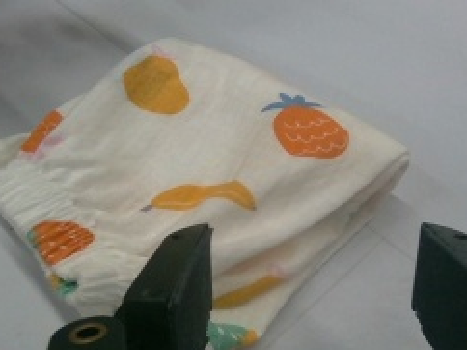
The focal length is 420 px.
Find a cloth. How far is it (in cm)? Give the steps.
Location: (195, 182)
Edges: (90, 92), (300, 283)
Apparent size = √((300 - 90)² + (283 - 92)²) = 284 px
Real size ≈ 12.1 cm
Distance = focal length × real size / apparent size = 420 × 12.1 / 284 = 17.9 cm
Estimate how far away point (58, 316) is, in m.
0.168
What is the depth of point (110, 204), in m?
0.161
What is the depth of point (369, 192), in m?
0.166
